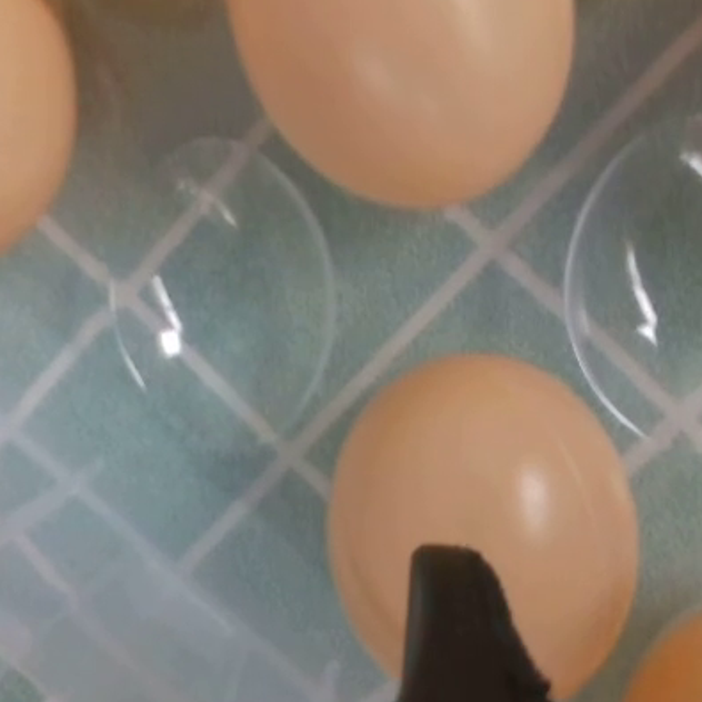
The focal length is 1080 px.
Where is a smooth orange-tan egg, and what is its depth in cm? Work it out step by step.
Position in the image: (414, 77)
Edge pixels: (253, 85), (566, 85)
Apparent span = 566 - 253 = 313 px
Real span ~ 4.0 cm
Depth = focal length * real span / apparent span = 1080 * 4.0 / 313 = 13.8 cm
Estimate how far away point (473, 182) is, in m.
0.140
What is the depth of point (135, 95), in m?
0.179
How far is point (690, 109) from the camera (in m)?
0.161
